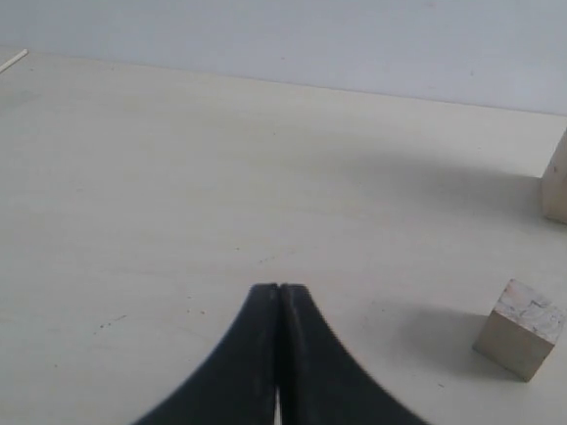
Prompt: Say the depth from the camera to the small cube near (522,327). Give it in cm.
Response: Looks like 30 centimetres.

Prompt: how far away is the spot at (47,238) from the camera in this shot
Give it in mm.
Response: Roughly 372 millimetres.

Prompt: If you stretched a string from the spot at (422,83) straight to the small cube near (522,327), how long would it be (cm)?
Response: Around 43 centimetres.

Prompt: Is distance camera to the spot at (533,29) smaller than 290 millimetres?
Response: no

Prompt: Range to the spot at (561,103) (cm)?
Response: That's 66 centimetres.

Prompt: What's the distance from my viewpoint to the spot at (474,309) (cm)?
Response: Its depth is about 36 centimetres.

